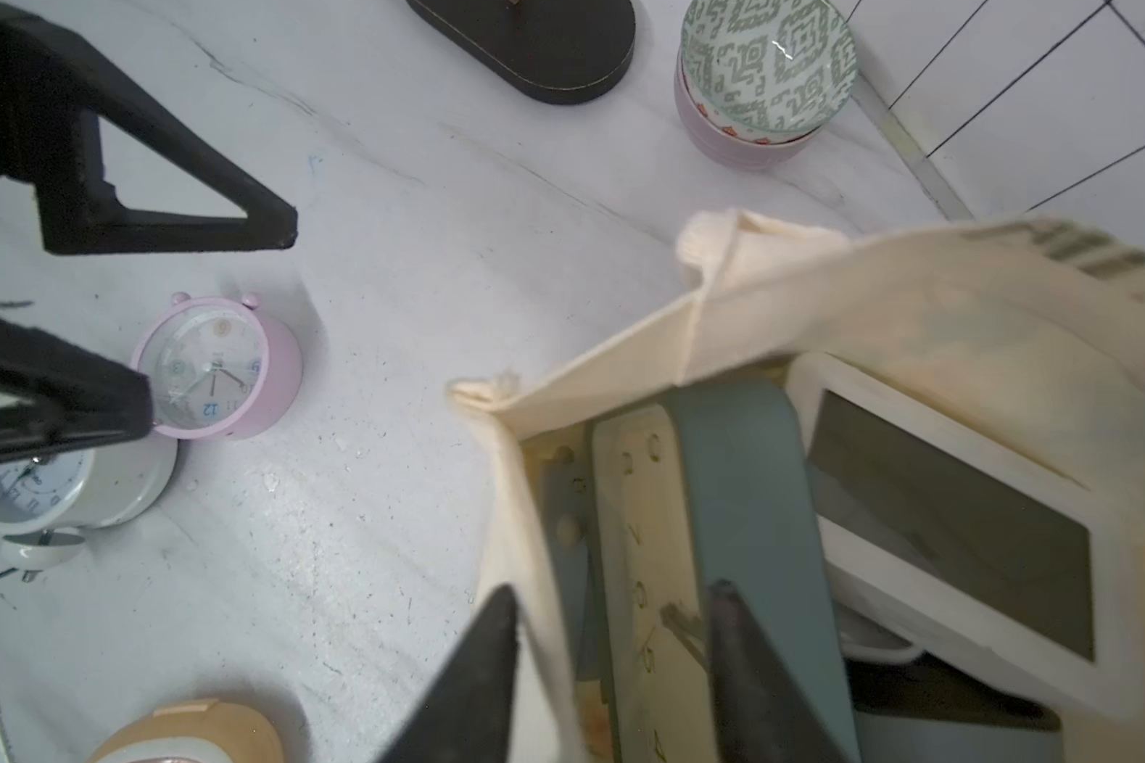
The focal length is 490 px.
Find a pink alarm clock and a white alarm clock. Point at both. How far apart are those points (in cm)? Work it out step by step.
Pink alarm clock: at (219, 360), depth ~ 30.5 cm
White alarm clock: at (127, 484), depth ~ 28.1 cm
Gap in the image plane ~ 7.4 cm
Depth gap = 30.5 - 28.1 = 2.4 cm
Straight-line distance = sqrt(gap in the image plane**2 + depth gap**2) = sqrt(7.4**2 + 2.4**2) = 7.8 cm
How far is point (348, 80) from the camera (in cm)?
38.3
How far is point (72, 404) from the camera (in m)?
0.10
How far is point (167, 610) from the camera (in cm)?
29.2
